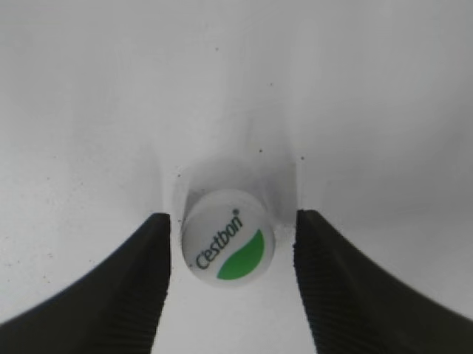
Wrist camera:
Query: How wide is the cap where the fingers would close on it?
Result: About 1.1 inches
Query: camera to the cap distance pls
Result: About 4.3 inches
